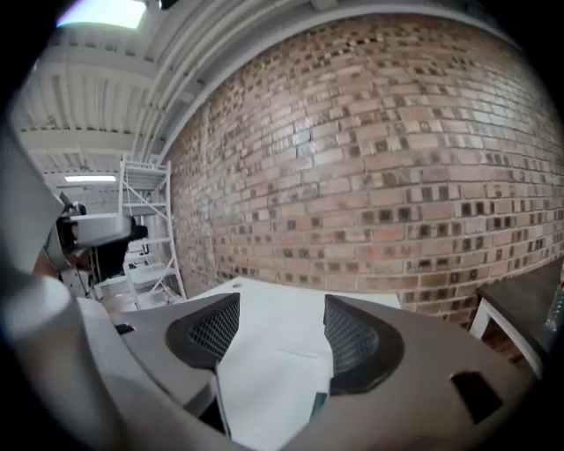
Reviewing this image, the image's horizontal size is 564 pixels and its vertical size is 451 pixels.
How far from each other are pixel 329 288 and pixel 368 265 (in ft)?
0.617

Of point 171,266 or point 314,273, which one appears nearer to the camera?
point 314,273

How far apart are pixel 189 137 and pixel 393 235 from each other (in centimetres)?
182.9

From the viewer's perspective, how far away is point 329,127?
450 millimetres

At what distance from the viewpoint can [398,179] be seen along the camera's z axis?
35.7 centimetres

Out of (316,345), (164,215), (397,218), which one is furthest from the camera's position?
(164,215)

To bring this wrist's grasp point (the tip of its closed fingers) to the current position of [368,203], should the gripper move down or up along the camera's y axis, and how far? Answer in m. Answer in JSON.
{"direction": "up", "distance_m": 0.134}

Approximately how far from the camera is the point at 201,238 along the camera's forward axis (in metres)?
0.999

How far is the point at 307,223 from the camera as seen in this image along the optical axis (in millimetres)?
540

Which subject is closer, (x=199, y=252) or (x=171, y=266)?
(x=199, y=252)

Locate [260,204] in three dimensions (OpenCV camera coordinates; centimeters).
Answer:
(-11.9, -11.1, 65.3)

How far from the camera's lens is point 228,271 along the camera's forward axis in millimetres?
841

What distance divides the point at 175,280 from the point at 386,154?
93.96 inches

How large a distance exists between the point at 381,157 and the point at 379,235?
0.280 m

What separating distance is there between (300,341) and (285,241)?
0.392m

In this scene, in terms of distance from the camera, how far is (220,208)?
32.39 inches

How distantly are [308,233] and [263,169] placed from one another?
383 mm

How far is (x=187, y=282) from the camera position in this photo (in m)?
1.319

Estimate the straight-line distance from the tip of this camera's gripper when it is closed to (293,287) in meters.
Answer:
0.537

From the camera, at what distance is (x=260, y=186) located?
64.4 centimetres

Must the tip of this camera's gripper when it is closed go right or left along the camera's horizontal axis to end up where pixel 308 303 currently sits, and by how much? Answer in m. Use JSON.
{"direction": "right", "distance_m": 0.100}

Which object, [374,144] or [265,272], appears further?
[265,272]

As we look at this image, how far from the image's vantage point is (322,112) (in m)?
0.452

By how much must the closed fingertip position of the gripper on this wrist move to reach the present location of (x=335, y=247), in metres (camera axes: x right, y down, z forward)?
(0.205, 0.029, 0.386)

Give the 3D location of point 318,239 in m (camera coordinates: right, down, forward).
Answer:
(0.138, 0.049, 0.523)

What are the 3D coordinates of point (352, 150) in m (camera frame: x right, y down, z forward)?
(0.253, -0.287, 0.423)

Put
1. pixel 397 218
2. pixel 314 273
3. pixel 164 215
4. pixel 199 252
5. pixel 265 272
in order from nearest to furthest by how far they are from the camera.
1. pixel 397 218
2. pixel 314 273
3. pixel 265 272
4. pixel 199 252
5. pixel 164 215
